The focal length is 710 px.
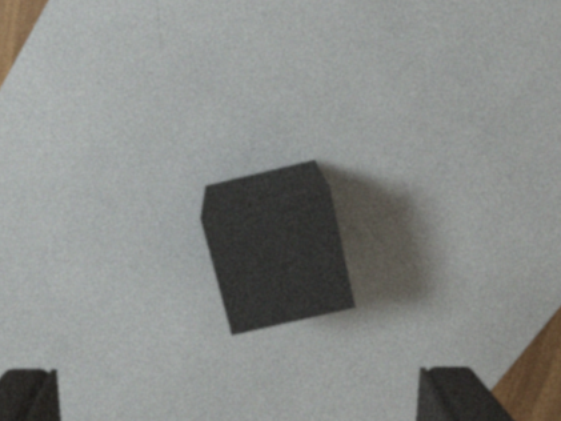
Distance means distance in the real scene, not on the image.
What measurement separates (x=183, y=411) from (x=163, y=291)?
0.053 m

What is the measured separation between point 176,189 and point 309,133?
2.08 inches

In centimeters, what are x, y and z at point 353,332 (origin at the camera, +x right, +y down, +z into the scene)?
(2.8, 4.8, 27.9)

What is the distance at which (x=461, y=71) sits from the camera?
0.831 feet

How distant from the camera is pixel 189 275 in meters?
0.268

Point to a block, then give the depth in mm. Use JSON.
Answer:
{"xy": [276, 247], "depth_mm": 223}

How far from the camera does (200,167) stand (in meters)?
0.257

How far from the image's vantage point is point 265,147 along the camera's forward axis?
0.841ft

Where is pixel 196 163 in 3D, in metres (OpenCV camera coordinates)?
(-0.031, -0.017, 0.256)

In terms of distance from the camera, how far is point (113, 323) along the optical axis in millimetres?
272

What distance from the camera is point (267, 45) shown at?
24.6cm

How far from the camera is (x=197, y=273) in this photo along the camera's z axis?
26.8 centimetres

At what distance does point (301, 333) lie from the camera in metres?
0.278
